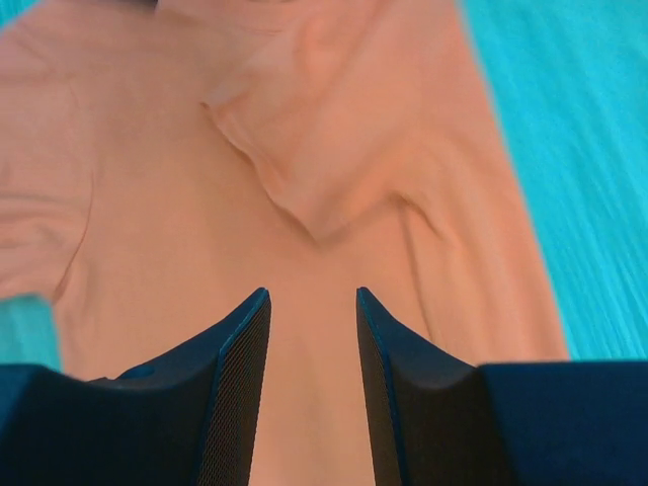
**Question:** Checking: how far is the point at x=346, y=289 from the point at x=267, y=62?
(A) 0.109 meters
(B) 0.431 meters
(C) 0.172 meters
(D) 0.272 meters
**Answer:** C

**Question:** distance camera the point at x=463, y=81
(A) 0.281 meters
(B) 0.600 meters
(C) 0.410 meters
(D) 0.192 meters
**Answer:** A

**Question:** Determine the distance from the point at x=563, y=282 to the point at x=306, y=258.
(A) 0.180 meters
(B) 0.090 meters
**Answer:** A

